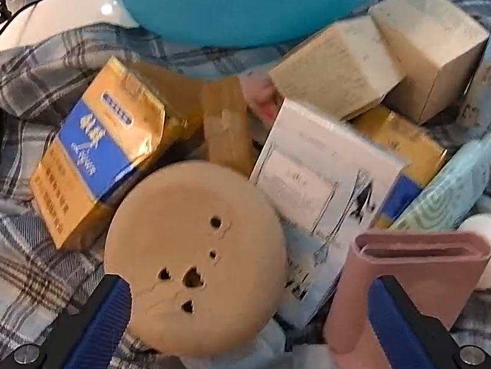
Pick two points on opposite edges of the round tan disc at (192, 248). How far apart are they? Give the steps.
Physical span ≈ 7.9 cm
Edge pixels: (168, 166), (224, 352)
Apparent span = √((224 - 168)² + (352 - 166)²) = 194 px
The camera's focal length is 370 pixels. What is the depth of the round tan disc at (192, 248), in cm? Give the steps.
Distance from the camera = focal length · physical span / apparent span = 370 · 7.9 / 194 = 15.1 cm
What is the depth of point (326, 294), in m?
0.147
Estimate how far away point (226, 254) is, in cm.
13.8
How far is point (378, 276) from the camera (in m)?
0.110
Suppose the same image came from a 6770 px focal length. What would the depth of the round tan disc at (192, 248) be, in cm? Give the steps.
Distance from the camera = focal length · physical span / apparent span = 6770 · 7.9 / 194 = 275.7 cm
